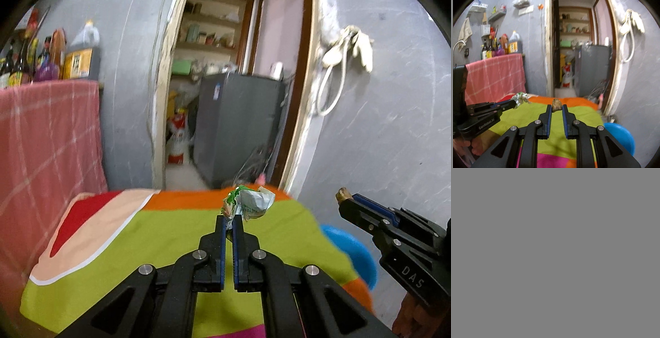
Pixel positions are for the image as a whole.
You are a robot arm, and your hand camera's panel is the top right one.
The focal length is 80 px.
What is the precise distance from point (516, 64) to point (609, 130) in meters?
0.76

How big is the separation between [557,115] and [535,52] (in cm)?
59.7

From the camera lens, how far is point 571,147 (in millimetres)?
146

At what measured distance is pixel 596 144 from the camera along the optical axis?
5.2cm

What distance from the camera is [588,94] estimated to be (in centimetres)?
112.5

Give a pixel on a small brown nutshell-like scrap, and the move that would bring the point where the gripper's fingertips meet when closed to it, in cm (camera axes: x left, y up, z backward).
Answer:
(556, 105), offset (0.0, 0.8, 1.0)

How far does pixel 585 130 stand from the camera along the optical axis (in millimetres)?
62

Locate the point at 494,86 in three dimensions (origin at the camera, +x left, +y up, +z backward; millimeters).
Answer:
(353, -2, -361)

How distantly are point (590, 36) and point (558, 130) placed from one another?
6.809 feet

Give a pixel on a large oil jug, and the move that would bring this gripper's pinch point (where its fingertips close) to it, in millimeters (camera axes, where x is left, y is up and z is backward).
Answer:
[514, 43], offset (370, 414, -443)

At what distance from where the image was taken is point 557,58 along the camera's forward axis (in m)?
1.45

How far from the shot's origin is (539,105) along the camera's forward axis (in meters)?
0.33

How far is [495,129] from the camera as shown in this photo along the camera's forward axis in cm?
18.6

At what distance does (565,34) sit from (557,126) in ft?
6.59

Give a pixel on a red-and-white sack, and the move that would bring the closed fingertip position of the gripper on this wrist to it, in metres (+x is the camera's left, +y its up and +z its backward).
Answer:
(567, 77), offset (-0.246, 0.209, -1.491)

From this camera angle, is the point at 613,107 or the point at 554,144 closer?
the point at 554,144

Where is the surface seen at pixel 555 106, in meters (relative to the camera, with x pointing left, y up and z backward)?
(0.001, -0.031, -0.118)

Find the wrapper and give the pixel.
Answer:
[520, 97]

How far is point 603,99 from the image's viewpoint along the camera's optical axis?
2.952 ft

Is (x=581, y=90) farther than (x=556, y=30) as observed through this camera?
No

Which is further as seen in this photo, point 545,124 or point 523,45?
point 523,45
